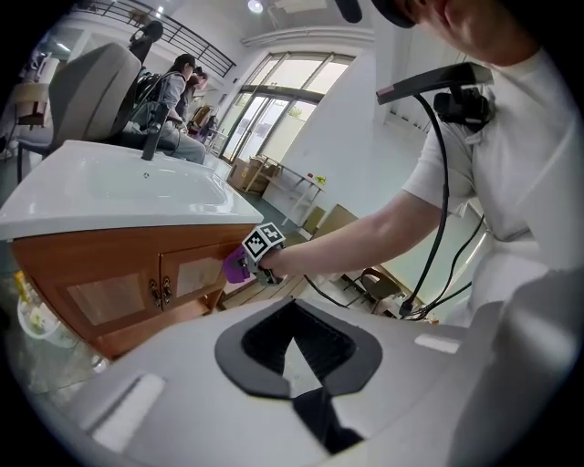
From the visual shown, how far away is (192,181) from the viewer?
41.0cm

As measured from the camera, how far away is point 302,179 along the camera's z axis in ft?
7.117

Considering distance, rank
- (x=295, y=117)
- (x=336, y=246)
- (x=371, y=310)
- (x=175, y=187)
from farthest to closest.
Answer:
1. (x=295, y=117)
2. (x=371, y=310)
3. (x=175, y=187)
4. (x=336, y=246)

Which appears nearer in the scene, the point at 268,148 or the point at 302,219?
the point at 302,219

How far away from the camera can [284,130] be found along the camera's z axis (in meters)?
2.988

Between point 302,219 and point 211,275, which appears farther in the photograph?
point 302,219

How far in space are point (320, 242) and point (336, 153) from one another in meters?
2.562

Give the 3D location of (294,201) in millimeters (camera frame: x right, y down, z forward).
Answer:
(53, -569, 2515)

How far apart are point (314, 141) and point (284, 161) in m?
0.735

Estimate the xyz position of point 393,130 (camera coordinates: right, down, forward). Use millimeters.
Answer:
(1823, -1802, 1787)

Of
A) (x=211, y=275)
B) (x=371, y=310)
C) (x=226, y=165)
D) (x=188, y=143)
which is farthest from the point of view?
(x=226, y=165)

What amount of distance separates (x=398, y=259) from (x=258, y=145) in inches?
163.25

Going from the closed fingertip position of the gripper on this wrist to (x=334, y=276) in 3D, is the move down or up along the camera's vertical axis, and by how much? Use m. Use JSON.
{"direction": "down", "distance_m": 0.677}

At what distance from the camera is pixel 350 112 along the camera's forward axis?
2043 millimetres

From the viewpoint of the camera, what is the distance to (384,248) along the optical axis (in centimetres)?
24.6

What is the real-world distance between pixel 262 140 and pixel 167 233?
12.853 ft

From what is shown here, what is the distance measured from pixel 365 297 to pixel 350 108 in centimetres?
361.0

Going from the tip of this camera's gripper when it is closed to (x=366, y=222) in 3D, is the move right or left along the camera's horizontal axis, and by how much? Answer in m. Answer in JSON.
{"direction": "right", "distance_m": 0.149}

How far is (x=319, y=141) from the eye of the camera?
7.753 ft

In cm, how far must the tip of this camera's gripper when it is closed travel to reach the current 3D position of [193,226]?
28.6

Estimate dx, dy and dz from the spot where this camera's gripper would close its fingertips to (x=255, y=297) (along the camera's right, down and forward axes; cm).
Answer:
(-28.8, 45.7, 87.4)

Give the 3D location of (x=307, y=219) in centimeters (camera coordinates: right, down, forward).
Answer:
(31.5, -23.6, 260.0)

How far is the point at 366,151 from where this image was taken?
2052mm

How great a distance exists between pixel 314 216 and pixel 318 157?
3.758 ft

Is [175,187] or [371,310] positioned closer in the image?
[175,187]

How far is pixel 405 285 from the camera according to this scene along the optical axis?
139.6 centimetres

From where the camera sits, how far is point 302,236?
250.9 cm
